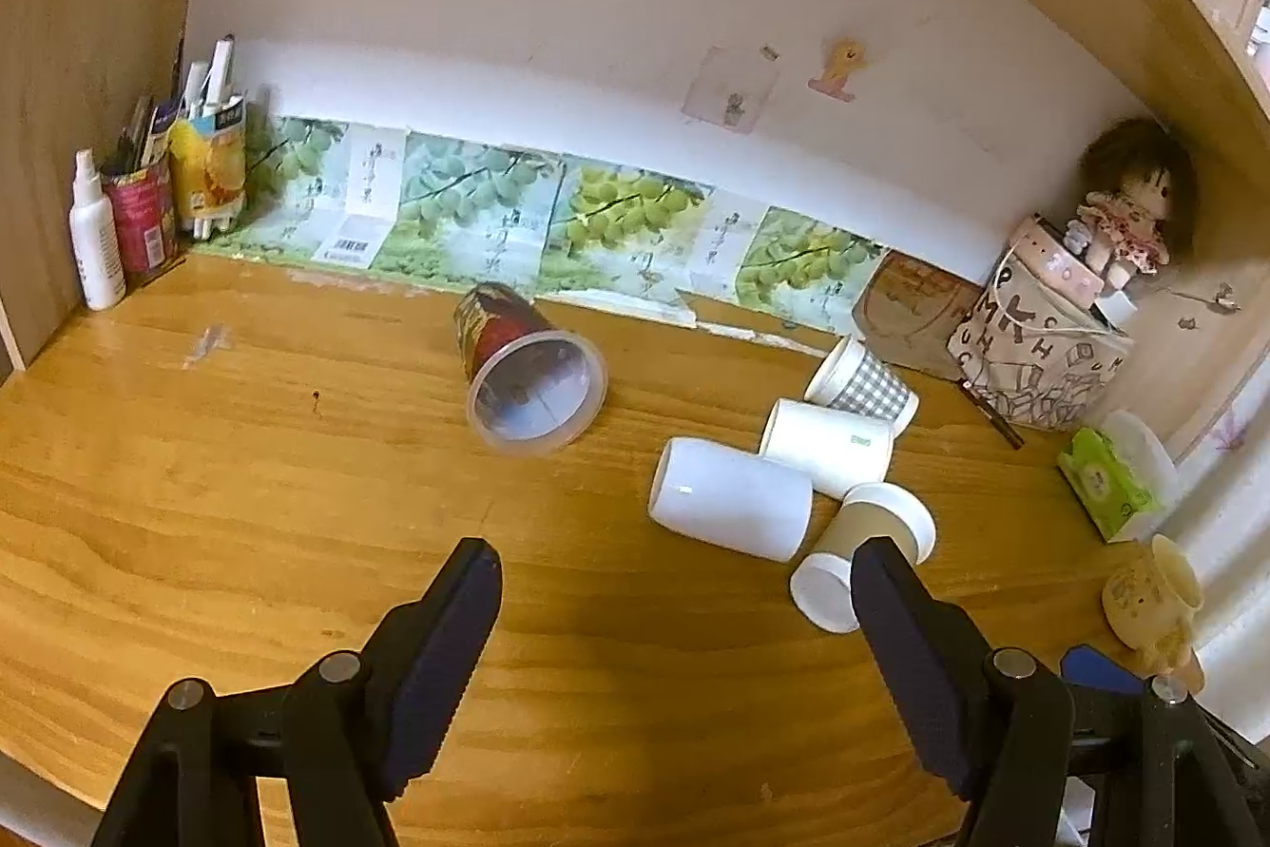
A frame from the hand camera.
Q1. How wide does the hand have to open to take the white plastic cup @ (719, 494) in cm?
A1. Roughly 5.7cm

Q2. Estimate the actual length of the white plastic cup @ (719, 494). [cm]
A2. Roughly 9.5cm

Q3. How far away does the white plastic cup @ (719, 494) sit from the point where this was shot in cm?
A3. Roughly 33.1cm

